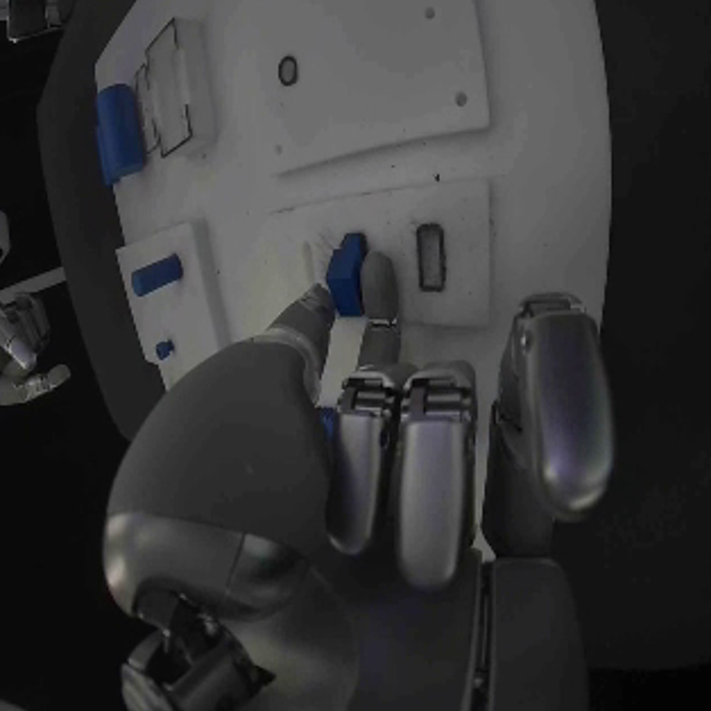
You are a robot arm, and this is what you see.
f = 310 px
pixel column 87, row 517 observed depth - 79.3 cm
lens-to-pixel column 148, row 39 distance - 15.0 cm
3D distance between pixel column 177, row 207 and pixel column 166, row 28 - 10.5 cm
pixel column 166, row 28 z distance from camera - 12.1 cm
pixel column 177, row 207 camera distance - 19.6 cm
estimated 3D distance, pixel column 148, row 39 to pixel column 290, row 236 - 18.7 cm
